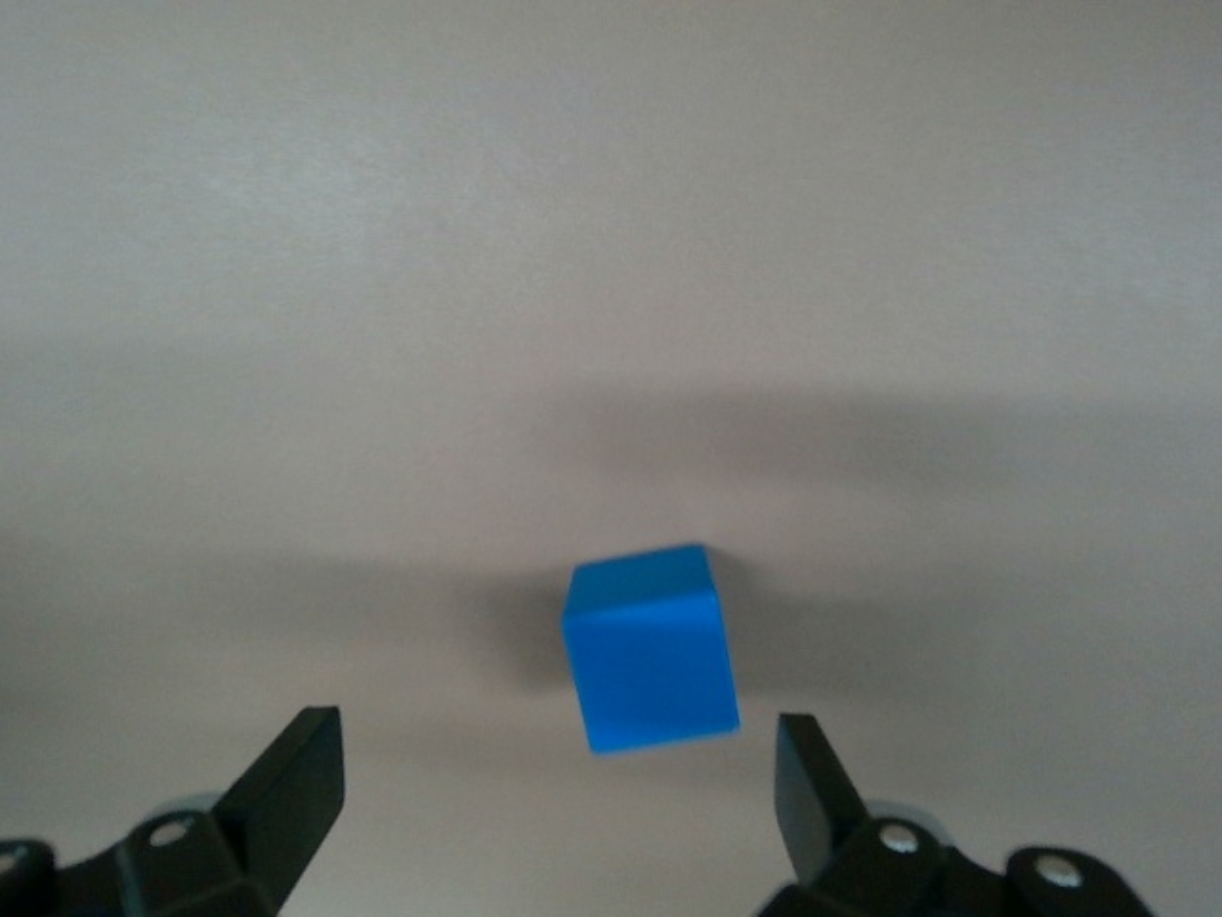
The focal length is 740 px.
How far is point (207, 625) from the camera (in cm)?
28.6
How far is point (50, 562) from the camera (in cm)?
28.2
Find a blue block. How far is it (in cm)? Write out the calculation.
Pixel: (652, 646)
Opposite edges: (629, 557), (667, 744)
Size in pixels = sqrt((667 - 629)**2 + (744 - 557)**2) = 191 px
Actual size ~ 6.4 cm
Depth = focal length * actual size / size in pixels = 740 * 6.4 / 191 = 24.8 cm
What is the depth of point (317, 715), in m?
0.142
